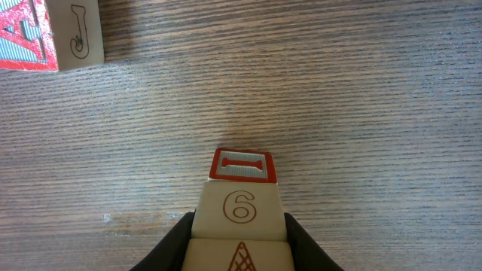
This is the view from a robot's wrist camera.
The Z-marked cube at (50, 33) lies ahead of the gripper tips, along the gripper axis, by 19 millimetres.
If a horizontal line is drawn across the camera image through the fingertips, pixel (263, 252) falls below it.
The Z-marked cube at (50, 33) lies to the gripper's left.
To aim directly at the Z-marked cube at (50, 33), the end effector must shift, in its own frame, up.
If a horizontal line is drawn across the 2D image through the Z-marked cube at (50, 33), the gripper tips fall below it.
